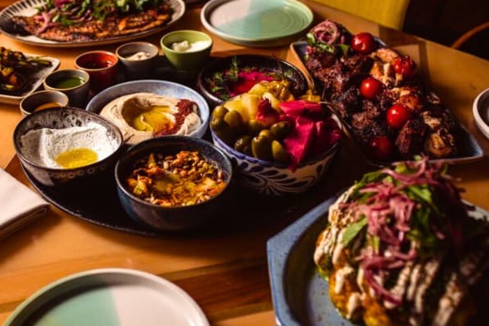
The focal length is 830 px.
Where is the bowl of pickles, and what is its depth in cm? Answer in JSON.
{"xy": [276, 138], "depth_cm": 105.1}
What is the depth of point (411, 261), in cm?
87.2
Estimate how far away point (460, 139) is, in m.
1.140
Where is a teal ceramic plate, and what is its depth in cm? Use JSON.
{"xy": [256, 18], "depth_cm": 148.7}
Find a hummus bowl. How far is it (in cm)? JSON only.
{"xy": [152, 109], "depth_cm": 121.8}
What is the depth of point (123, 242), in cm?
103.4
